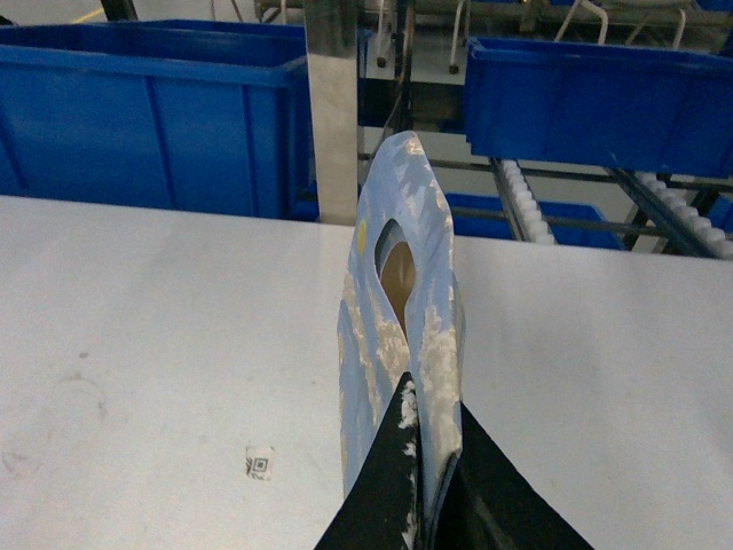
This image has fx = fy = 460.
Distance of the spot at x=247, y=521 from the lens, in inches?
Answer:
About 9.8 in from the camera.
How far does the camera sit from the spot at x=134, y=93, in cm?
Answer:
Looks like 46.2 cm.
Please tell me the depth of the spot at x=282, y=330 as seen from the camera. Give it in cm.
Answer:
I'd say 35.1 cm.
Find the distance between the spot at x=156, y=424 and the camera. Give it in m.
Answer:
0.290 m.
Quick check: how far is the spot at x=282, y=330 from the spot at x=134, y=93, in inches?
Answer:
It comes to 12.1 in.
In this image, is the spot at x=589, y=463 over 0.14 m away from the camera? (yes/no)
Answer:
Yes
